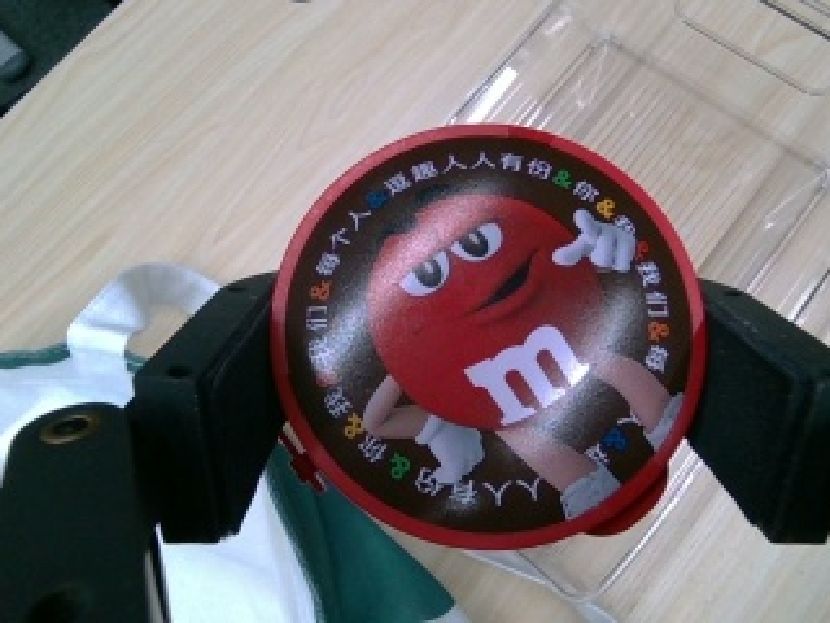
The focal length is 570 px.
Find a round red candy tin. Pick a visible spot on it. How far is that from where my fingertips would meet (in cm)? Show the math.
Where the fingertips would meet: at (491, 321), depth ≈ 11.2 cm
Round red candy tin: at (488, 317), depth ≈ 7.0 cm
Ahead = object depth - fingertip depth = 7.0 - 11.2 = -4.2 cm
Right of the fingertips ≈ -0.4 cm
Down from the fingertips ≈ -0.1 cm
Straight-line distance = √(ahead² + right² + down²) = √((-4.2)² + (-0.4)² + (-0.1)²) = 4.2 cm
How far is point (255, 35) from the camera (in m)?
0.347
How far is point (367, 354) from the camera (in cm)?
7.2
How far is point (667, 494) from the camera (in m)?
0.268
